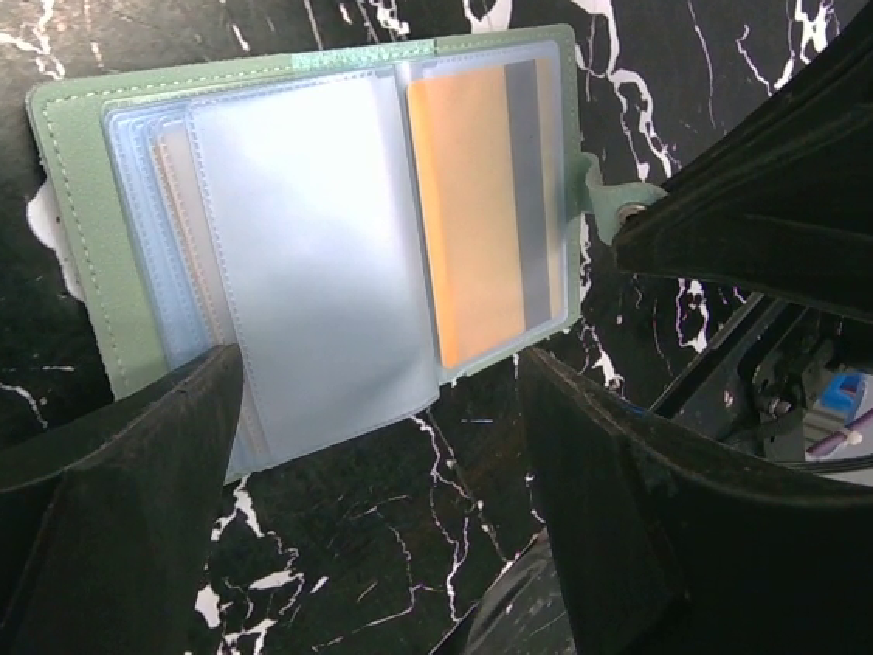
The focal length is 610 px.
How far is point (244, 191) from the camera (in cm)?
14.3
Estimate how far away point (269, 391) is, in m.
0.156
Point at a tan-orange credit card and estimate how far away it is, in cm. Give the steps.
Position in the image: (484, 126)
Endpoints: (480, 68), (514, 336)
Apparent size = sqrt((514 - 480)**2 + (336 - 68)**2) = 270 px
Real size ~ 8.6 cm
Distance from the camera = focal length * real size / apparent size = 610 * 8.6 / 270 = 19.4 cm
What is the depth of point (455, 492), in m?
0.213
